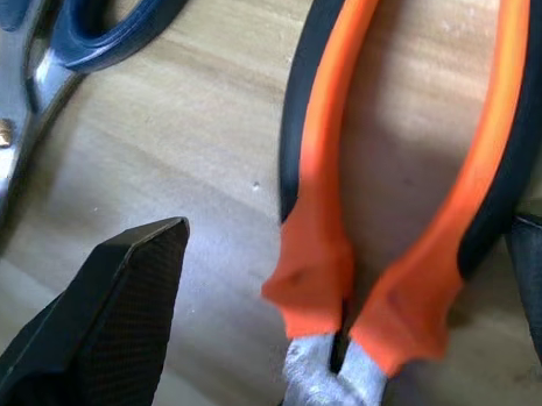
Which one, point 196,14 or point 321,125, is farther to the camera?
point 196,14

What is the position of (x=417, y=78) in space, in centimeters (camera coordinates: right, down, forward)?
(3.3, -2.8, 10.1)

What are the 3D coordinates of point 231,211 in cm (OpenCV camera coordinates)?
(-1.0, 0.2, 12.3)

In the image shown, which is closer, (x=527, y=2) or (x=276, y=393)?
(x=527, y=2)

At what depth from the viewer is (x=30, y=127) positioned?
14.6 centimetres

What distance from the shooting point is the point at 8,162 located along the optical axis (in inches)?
5.87

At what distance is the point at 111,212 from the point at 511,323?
0.110m

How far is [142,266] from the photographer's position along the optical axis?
78 millimetres

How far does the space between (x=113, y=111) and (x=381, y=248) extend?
87mm

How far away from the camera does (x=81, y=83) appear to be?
143mm

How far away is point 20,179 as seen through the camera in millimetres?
154

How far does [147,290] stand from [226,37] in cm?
7.3

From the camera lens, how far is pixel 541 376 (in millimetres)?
91

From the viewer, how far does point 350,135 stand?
10.7 centimetres

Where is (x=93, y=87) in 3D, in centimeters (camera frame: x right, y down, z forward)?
(-5.3, -3.5, 13.9)

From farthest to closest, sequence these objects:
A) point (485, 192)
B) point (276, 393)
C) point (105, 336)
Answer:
point (276, 393) → point (485, 192) → point (105, 336)

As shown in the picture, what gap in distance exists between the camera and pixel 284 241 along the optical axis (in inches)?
4.11

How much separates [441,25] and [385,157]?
0.032 metres

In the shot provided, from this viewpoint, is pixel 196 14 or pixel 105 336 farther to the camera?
pixel 196 14

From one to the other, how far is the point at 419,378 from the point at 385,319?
0.020 metres

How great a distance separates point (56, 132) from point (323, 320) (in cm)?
10.3

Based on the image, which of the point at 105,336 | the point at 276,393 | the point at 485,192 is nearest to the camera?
the point at 105,336

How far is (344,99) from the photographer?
104mm
